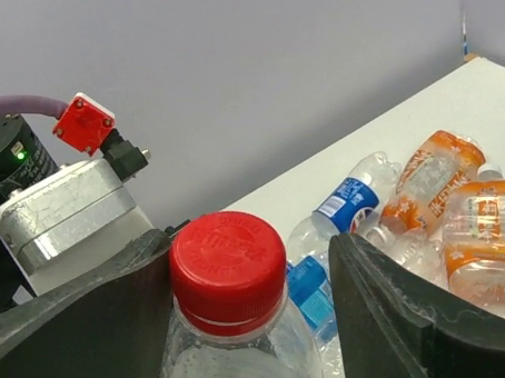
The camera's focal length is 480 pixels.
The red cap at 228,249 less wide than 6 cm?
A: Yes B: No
A
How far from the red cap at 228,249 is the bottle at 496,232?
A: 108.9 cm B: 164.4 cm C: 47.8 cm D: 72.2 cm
C
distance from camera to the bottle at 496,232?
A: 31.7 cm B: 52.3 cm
B
